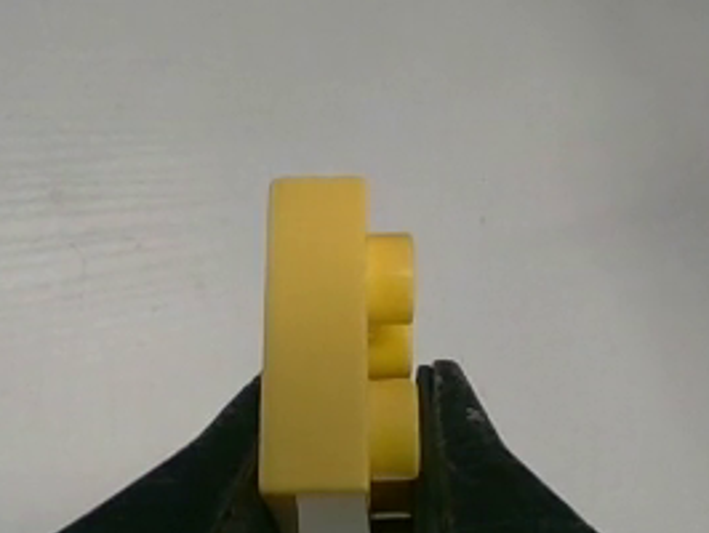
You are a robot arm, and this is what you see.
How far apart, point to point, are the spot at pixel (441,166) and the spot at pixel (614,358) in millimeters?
Around 126 millimeters.
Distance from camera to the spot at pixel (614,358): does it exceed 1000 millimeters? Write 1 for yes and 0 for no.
0
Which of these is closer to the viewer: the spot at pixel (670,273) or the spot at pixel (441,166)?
The spot at pixel (441,166), by the look of it.
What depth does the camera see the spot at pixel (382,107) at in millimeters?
392 millimeters, roughly.
